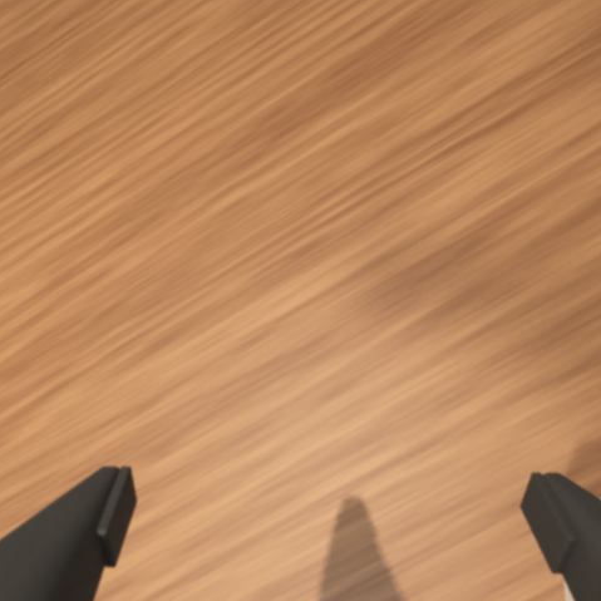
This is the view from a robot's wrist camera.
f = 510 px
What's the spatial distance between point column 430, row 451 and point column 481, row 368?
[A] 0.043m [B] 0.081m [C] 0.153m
[A] 0.043m
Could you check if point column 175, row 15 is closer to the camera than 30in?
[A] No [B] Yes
[B] Yes
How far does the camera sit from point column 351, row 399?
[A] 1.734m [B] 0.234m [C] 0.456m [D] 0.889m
[B] 0.234m
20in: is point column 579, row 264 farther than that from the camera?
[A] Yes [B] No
[B] No
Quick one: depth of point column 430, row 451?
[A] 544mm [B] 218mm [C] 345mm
[B] 218mm
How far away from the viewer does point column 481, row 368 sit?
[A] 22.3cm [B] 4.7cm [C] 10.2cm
[A] 22.3cm
